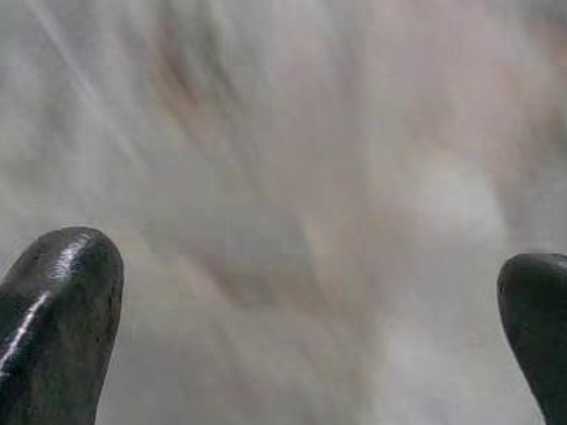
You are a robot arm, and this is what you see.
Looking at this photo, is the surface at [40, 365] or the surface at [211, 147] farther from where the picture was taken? The surface at [211, 147].
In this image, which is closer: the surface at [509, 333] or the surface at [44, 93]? The surface at [509, 333].
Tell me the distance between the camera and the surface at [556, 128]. 773mm.
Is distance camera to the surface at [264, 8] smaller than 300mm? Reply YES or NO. NO.
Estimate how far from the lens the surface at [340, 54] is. 804mm.
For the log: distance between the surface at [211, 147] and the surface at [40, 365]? 742mm.
